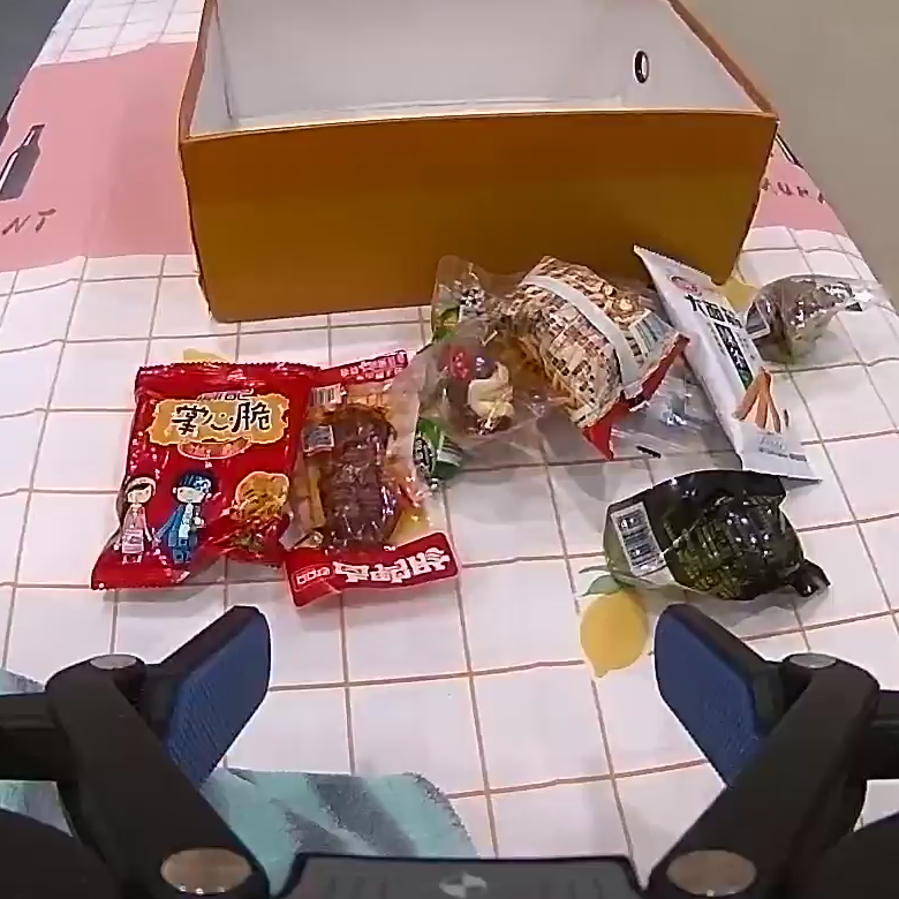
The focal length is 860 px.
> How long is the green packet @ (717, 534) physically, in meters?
0.084
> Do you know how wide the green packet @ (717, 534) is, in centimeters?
5.5
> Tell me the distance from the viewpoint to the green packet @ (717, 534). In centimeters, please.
34.9
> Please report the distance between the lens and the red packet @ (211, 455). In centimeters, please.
35.8
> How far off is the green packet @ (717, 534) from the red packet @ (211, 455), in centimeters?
21.7
